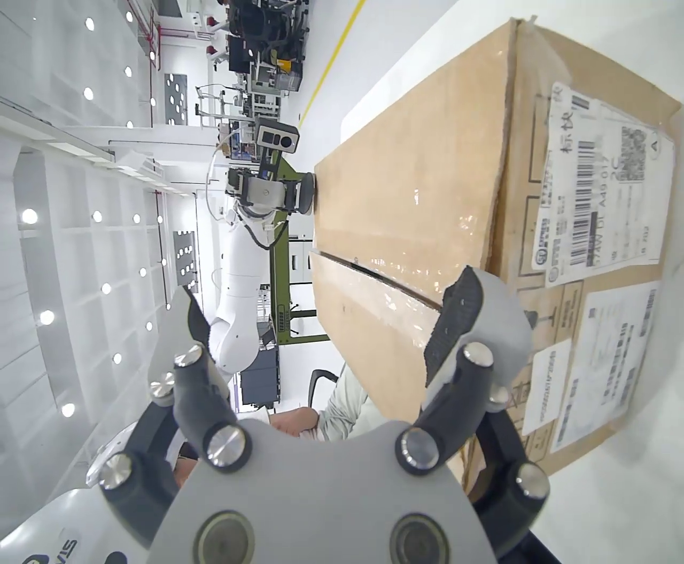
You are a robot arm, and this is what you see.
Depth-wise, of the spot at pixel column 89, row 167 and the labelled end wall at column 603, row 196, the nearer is the labelled end wall at column 603, row 196.
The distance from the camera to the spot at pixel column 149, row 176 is 18.4 feet.
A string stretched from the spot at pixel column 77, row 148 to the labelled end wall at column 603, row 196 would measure 19.8 feet.
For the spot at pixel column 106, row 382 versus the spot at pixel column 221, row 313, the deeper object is the spot at pixel column 106, row 382.
